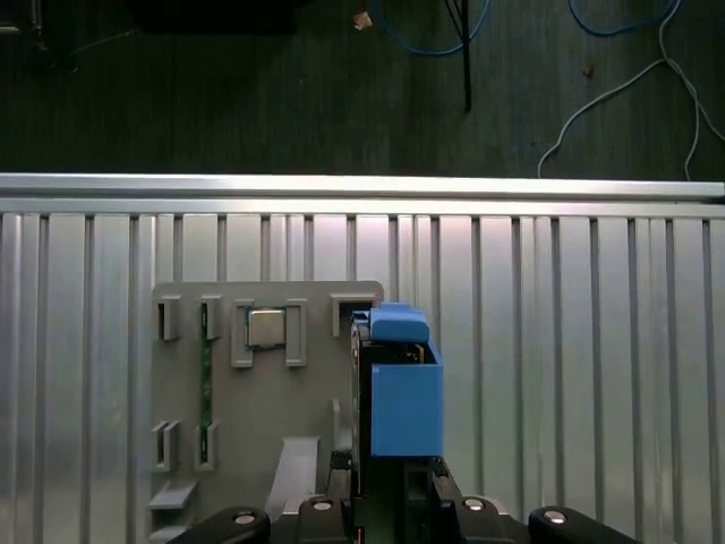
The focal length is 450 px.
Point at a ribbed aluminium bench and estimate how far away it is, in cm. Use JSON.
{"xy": [566, 374], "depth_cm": 42.8}
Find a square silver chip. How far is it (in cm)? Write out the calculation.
Position in the image: (267, 329)
Endpoints: (266, 308), (266, 348)
Size in pixels = 348 - 308 = 40 px
True size ≈ 3.5 cm
Depth = focal length * true size / size in pixels = 450 * 3.5 / 40 = 39.4 cm
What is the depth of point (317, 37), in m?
1.25
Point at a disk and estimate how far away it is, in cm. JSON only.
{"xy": [402, 398], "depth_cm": 12.3}
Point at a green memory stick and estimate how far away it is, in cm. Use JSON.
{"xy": [207, 362], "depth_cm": 38.7}
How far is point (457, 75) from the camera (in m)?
1.28
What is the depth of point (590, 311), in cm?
43.3
